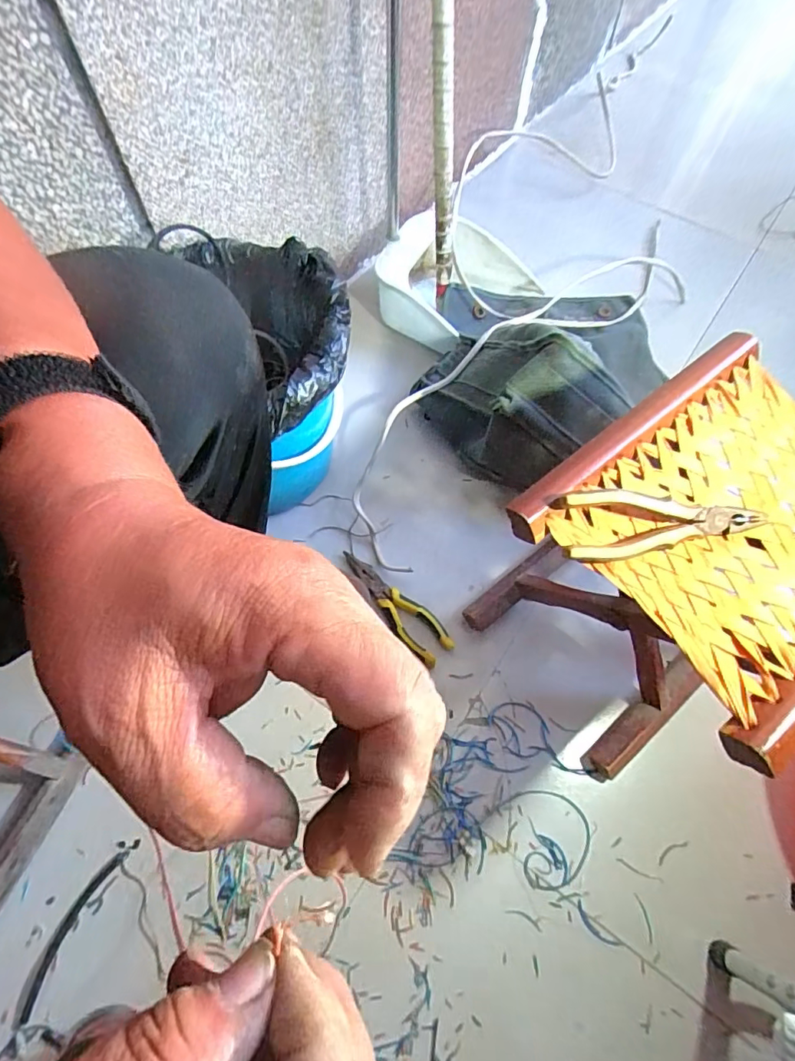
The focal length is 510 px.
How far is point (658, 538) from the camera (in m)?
0.38
